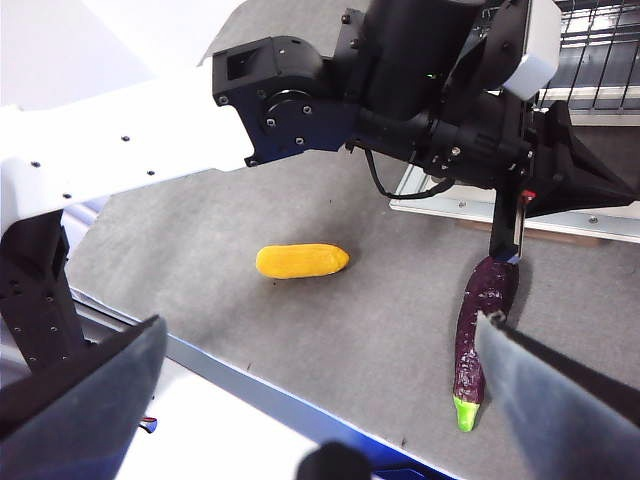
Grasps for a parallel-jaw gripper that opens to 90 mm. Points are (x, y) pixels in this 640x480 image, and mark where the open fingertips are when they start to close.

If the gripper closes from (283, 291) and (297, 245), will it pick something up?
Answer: Yes

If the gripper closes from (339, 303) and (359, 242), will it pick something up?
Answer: No

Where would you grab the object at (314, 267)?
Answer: [[284, 293], [304, 241]]

